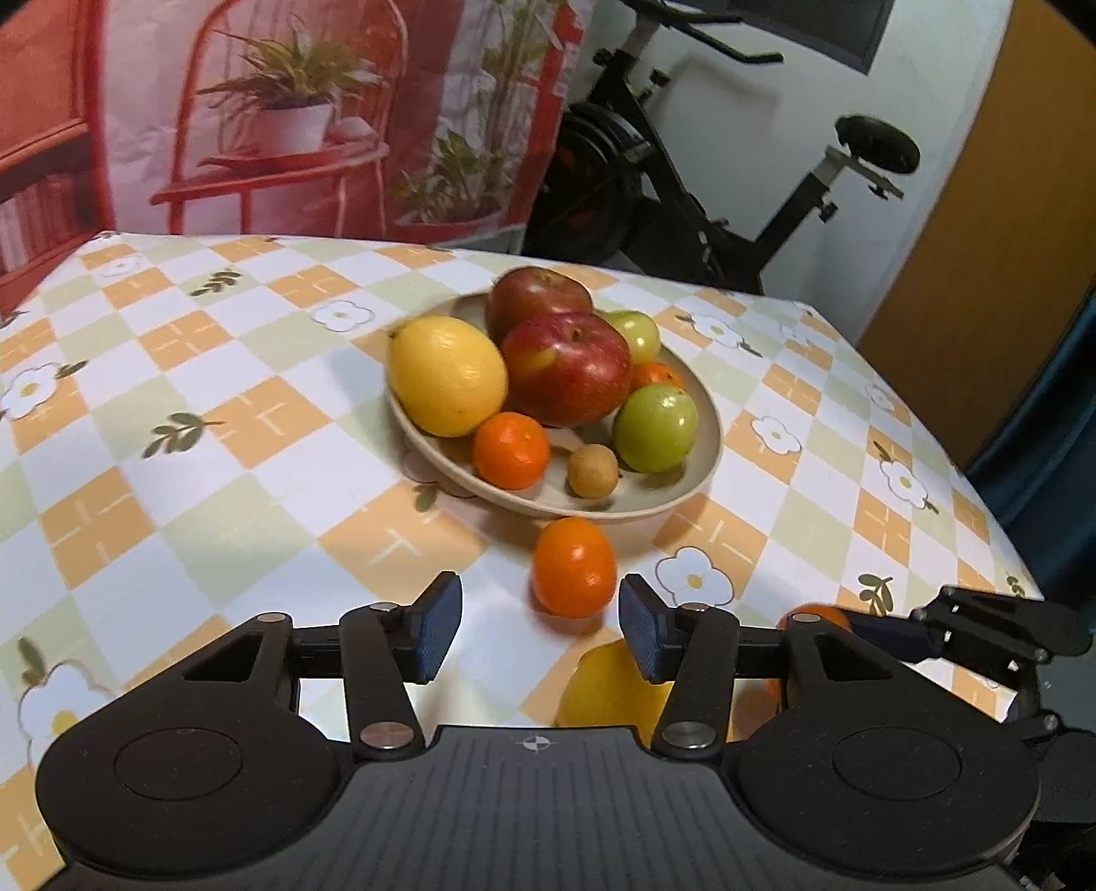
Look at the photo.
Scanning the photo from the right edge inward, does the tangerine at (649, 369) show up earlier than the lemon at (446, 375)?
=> yes
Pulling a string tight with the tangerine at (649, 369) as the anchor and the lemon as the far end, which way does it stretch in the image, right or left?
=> left
